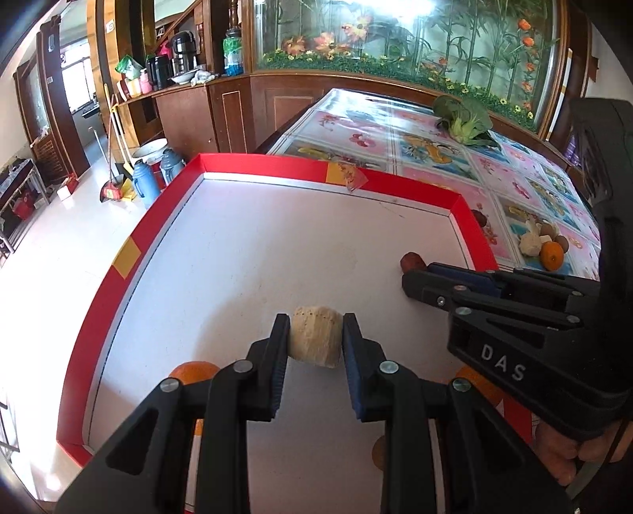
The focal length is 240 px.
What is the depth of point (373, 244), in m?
0.17
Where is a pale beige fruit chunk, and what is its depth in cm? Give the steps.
Pixel: (315, 327)
Edge pixels: (313, 364), (318, 306)
Span in the image = sqrt((318 - 313)^2 + (364 - 306)^2) = 58 px
Actual span ≈ 2.6 cm
Depth = focal length * actual span / span in the image = 240 * 2.6 / 58 = 10.8 cm
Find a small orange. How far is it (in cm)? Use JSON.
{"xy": [192, 372], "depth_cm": 8.8}
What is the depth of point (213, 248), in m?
0.16
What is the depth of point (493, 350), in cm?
5.8
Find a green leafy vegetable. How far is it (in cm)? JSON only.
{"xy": [467, 122], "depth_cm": 33.4}
